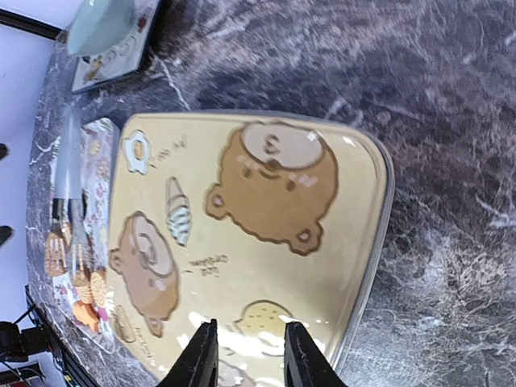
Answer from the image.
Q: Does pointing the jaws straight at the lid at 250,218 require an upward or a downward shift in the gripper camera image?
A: up
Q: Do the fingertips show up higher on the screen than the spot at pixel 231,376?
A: yes
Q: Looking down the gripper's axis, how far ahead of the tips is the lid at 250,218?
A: 1.8 in
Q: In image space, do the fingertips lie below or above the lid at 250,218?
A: below
